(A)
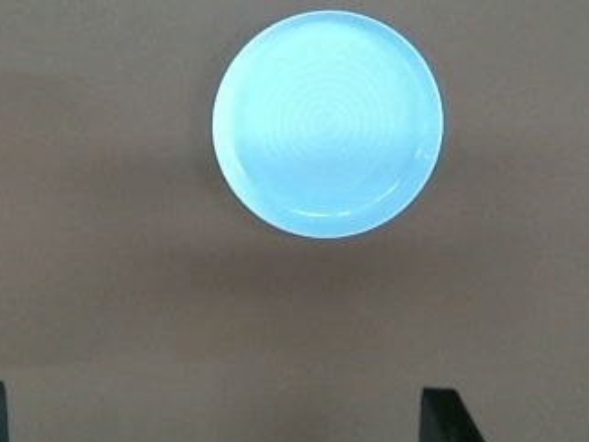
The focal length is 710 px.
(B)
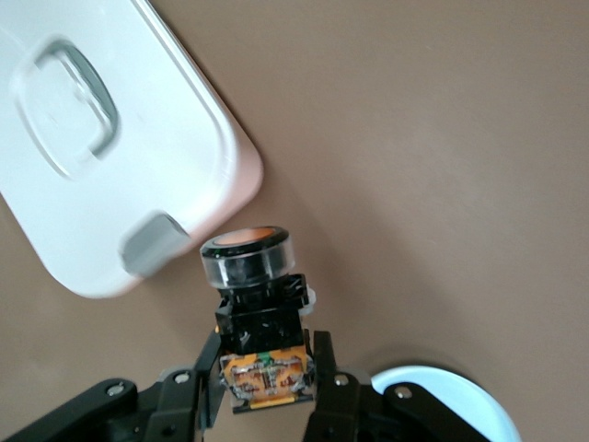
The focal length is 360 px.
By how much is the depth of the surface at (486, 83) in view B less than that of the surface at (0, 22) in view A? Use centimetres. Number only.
17.8
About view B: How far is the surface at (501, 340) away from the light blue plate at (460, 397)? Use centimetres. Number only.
7.7
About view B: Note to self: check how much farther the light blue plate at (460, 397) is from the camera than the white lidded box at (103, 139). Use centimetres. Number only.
7.0
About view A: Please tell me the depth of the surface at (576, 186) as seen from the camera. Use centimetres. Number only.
60.5
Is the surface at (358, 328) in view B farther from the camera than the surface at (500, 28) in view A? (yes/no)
no
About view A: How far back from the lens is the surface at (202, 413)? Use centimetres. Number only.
65.3
